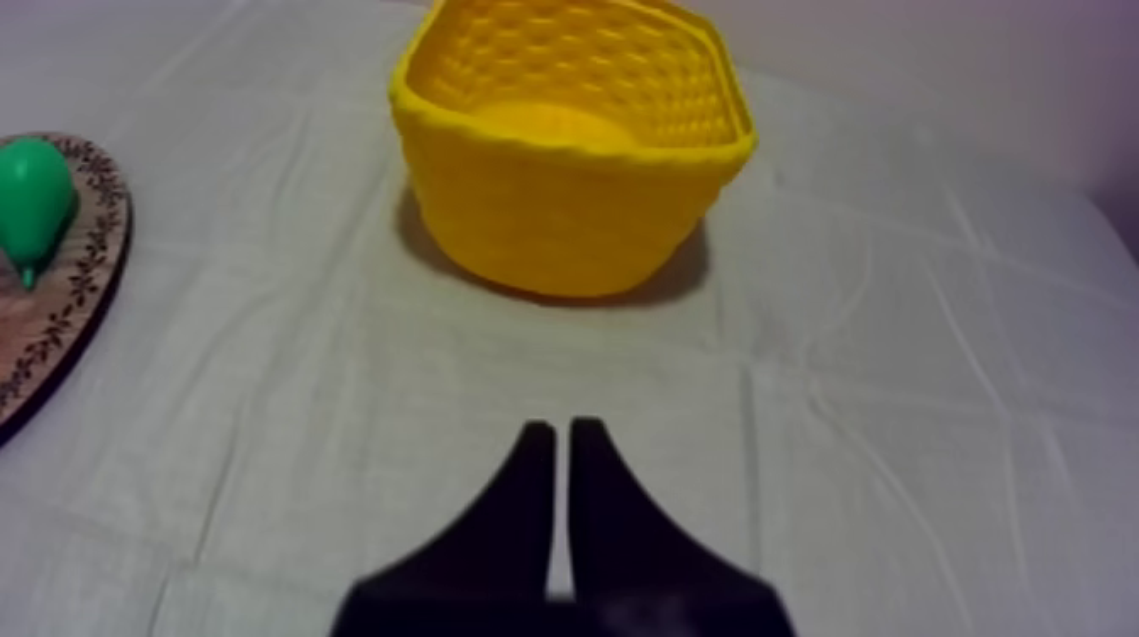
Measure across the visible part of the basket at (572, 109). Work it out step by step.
Physical span: about 15.9 cm
Edges: (404, 148), (753, 148)
Span in pixels = 753 - 404 = 349 px
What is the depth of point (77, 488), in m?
0.22
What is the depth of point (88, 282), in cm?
27.6
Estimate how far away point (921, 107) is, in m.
0.58
